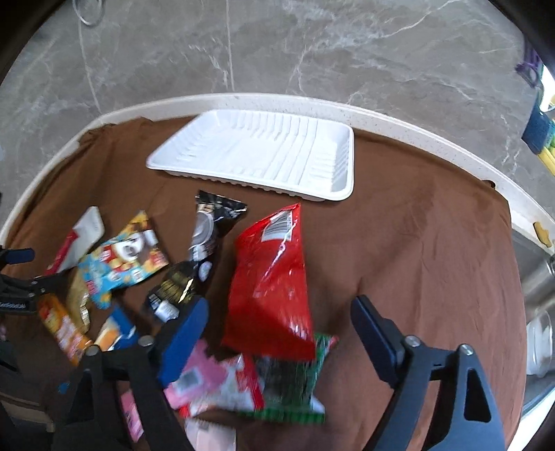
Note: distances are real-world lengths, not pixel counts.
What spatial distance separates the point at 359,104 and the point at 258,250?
31.5cm

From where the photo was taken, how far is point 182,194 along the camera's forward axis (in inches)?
9.78

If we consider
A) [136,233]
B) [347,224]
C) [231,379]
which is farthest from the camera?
[347,224]

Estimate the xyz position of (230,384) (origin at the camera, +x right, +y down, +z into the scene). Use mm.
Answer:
(-34, 104, 124)

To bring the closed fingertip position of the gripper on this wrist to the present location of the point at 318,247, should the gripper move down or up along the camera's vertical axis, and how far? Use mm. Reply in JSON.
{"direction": "up", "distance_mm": 28}

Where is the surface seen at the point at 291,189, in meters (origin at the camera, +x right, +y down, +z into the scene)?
(0.014, -0.051, 0.214)

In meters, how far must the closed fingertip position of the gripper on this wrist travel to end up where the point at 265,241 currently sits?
0.046

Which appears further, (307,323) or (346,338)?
(346,338)

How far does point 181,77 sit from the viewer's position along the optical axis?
12.04 inches

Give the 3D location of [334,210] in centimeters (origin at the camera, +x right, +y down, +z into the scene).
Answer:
(6.4, -3.3, 23.4)

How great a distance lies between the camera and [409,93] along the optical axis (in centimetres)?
23.9

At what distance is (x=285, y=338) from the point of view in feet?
0.420

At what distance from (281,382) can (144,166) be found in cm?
35.5

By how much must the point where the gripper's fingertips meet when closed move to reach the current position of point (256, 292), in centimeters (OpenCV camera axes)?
(-1.5, -0.3, 0.3)

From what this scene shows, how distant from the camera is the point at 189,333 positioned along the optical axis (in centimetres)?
8.4

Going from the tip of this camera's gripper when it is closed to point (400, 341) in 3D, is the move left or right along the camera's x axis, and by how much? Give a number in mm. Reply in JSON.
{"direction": "right", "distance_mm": 47}

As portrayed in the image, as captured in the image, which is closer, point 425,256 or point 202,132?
point 425,256

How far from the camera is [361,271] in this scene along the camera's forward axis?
19.1cm

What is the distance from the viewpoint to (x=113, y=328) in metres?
0.129

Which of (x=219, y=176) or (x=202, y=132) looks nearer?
(x=219, y=176)

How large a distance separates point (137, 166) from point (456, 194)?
1.784ft

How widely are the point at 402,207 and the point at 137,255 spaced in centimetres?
30.5

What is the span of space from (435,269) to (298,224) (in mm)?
168

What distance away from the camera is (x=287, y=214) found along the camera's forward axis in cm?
16.7

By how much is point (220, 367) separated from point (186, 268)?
8.1cm

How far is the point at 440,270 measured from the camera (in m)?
0.188

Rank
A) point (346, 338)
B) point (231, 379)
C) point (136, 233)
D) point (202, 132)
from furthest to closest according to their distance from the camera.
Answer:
point (202, 132), point (136, 233), point (346, 338), point (231, 379)
